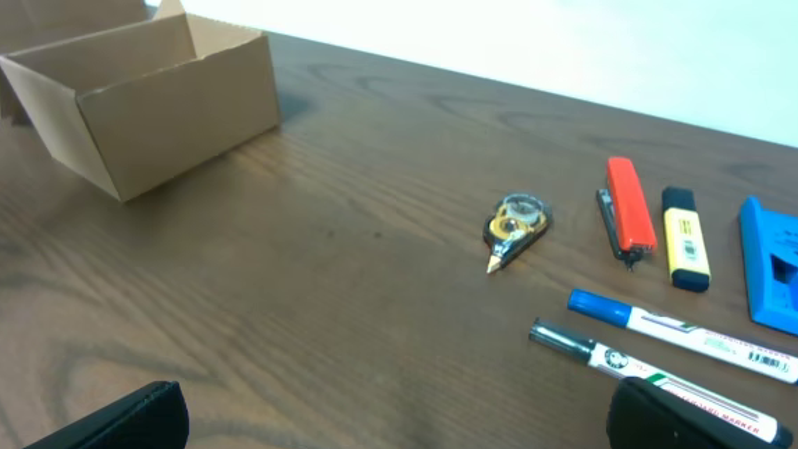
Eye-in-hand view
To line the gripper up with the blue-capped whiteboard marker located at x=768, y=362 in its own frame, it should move 22.2 centimetres right and 10.0 centimetres down.
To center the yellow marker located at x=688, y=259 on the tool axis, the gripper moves 21.6 centimetres right and 7.3 centimetres down.
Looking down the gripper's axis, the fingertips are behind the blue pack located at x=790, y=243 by 22.5 centimetres.
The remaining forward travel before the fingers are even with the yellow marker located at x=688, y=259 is 22.6 centimetres.
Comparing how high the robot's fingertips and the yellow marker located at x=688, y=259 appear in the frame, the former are lower.
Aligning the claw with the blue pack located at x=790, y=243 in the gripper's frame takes 28.6 centimetres right and 6.0 centimetres down.
